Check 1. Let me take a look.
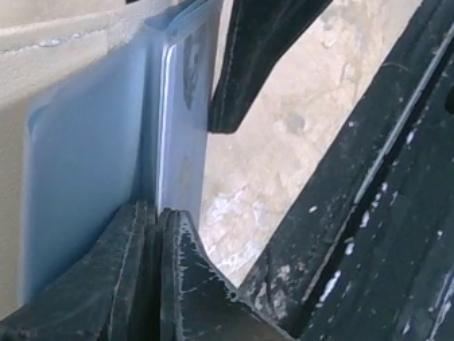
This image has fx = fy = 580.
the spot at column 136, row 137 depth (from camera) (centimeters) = 13.5
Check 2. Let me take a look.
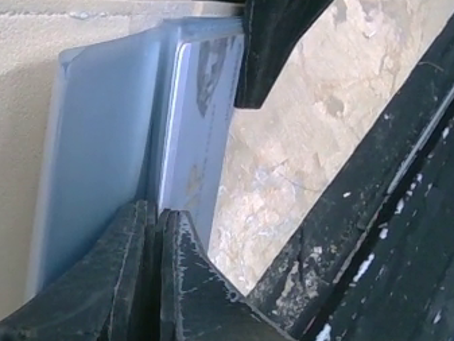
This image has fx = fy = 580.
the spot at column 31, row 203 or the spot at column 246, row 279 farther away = spot at column 246, row 279
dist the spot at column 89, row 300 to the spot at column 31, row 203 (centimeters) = 3.7
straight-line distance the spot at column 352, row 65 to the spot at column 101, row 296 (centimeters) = 26.5
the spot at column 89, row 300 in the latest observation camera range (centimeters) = 8.6
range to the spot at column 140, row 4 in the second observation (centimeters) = 12.8
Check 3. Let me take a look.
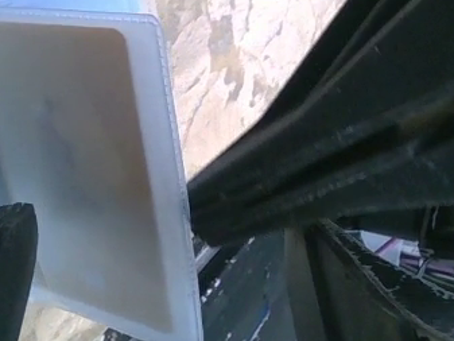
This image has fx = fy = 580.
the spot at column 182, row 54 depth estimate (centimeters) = 24.7
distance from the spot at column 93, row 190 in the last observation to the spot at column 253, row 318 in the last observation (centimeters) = 24.0
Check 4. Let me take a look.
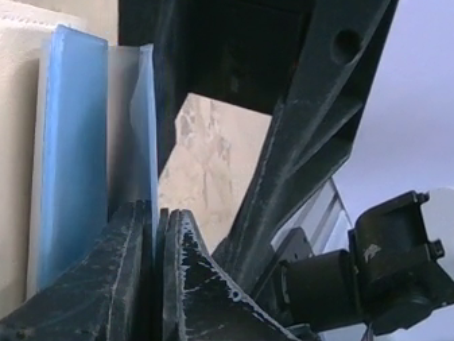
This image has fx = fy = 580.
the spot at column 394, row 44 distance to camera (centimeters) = 71.4
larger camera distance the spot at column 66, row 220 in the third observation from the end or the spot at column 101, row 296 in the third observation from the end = spot at column 66, row 220 in the third observation from the end
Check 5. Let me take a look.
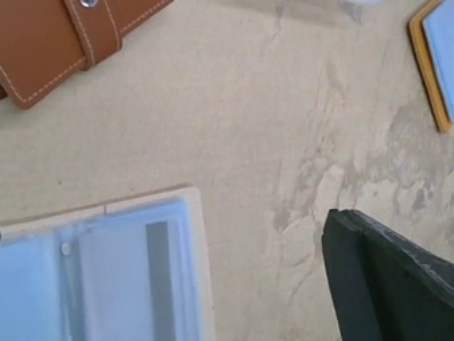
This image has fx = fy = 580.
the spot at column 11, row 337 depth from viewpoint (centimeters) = 23.7
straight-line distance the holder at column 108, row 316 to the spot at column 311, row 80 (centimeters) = 20.7
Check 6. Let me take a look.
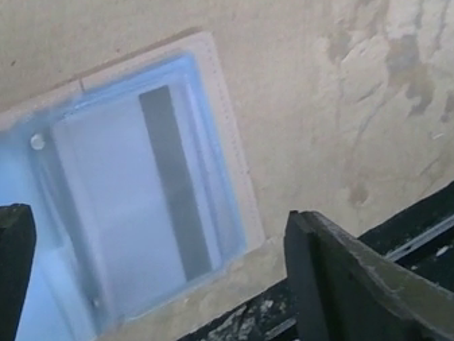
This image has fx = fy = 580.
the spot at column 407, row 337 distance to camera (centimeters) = 7.4
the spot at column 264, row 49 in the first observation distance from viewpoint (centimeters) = 16.1
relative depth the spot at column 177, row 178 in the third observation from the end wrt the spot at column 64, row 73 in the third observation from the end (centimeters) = 32.3
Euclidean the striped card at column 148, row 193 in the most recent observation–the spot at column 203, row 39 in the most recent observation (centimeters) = 6.6
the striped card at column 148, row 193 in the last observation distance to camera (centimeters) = 23.3
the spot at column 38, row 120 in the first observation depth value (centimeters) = 10.0
